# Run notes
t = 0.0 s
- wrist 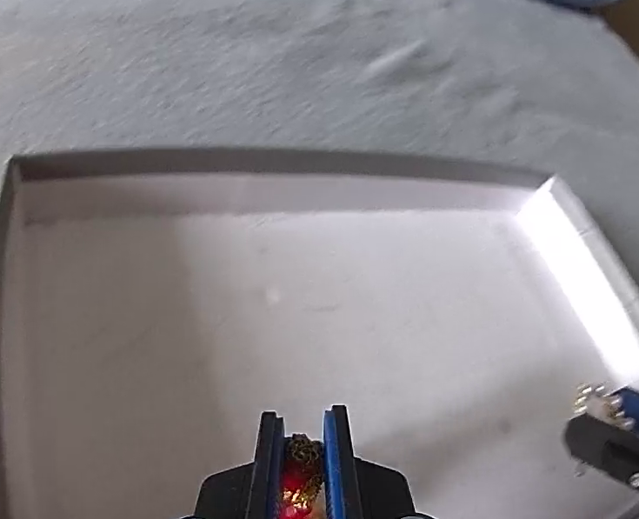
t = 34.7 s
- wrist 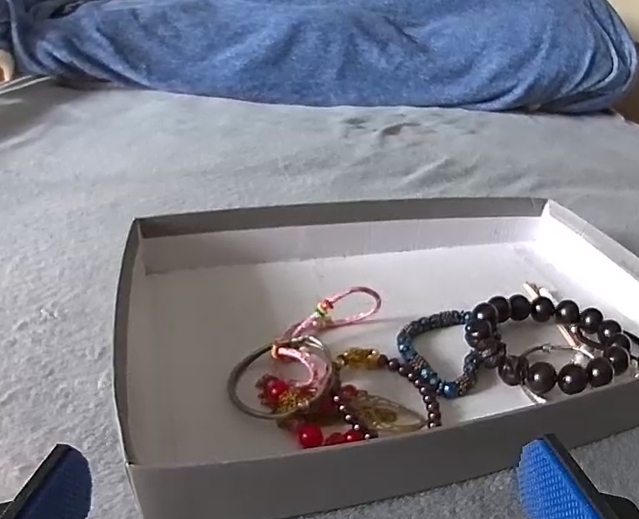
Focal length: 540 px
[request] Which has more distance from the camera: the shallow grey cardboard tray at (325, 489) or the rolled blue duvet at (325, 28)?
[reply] the rolled blue duvet
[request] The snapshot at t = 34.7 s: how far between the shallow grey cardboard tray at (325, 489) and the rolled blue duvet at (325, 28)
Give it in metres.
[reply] 0.929 meters
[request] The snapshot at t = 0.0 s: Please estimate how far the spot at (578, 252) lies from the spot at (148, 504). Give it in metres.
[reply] 0.258 meters
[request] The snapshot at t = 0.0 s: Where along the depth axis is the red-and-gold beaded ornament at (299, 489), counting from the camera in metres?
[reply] 0.112 meters
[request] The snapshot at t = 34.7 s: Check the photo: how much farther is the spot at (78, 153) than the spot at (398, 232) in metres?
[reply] 0.191 meters
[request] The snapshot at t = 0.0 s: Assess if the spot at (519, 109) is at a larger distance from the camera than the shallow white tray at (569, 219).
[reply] yes
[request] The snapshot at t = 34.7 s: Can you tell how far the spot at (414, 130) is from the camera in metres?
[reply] 0.699 meters
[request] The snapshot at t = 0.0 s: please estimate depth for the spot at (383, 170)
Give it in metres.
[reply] 0.254 meters
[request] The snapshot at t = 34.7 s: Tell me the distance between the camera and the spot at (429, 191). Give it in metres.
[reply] 0.486 meters
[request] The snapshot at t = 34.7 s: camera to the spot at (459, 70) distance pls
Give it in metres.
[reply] 0.956 meters
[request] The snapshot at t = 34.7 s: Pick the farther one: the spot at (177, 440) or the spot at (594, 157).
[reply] the spot at (594, 157)
